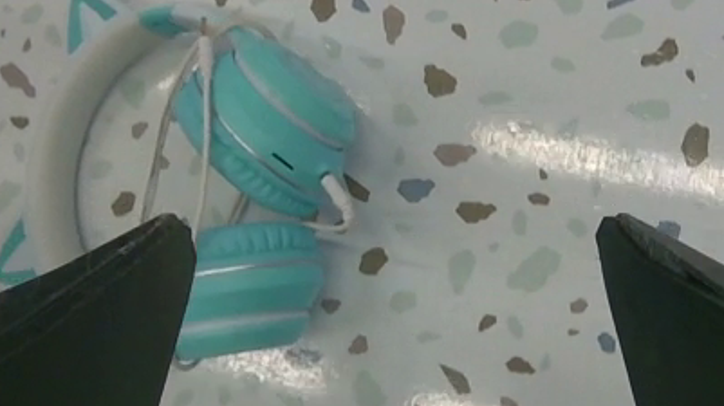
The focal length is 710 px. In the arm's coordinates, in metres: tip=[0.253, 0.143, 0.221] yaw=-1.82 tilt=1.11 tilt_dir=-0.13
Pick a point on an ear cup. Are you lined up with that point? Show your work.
Ear cup: pixel (259, 286)
Spot straight below the gripper: (488, 270)
Offset right in the image ≈ -0.088 m
Offset up in the image ≈ -0.009 m
Image right, in the arm's axes = (cos(yaw), sin(yaw)) = (cos(-1.82), sin(-1.82)) = (-0.247, -0.969)
Image up, in the arm's axes = (-sin(yaw), cos(yaw)) = (0.969, -0.247)
Move = offset right × image right + offset up × image up = -0.088 × (-0.247, -0.969) + (-0.009) × (0.969, -0.247) = (0.013, 0.087) m
Goal = tip + move = (0.253, 0.143) + (0.013, 0.087) = (0.266, 0.230) m
Distance to move = √(0.013² + 0.087²) = 0.088 m
Lined up (within 0.02 m)? 0.088 ≥ 0.02, so no
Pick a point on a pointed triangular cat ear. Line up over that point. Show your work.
Pointed triangular cat ear: pixel (20, 260)
Spot straight below the gripper: (488, 270)
Offset right in the image ≈ -0.245 m
Offset up in the image ≈ 0.005 m
Image right, in the arm's axes = (cos(yaw), sin(yaw)) = (cos(-1.82), sin(-1.82)) = (-0.247, -0.969)
Image up, in the arm's axes = (-sin(yaw), cos(yaw)) = (0.969, -0.247)
Move = offset right × image right + offset up × image up = -0.245 × (-0.247, -0.969) + 0.005 × (0.969, -0.247) = (0.065, 0.236) m
Goal = tip + move = (0.253, 0.143) + (0.065, 0.236) = (0.318, 0.379) m
Distance to move = √(0.065² + 0.236²) = 0.245 m
Lined up before the move (within 0.02 m)? 0.245 ≥ 0.02, so no
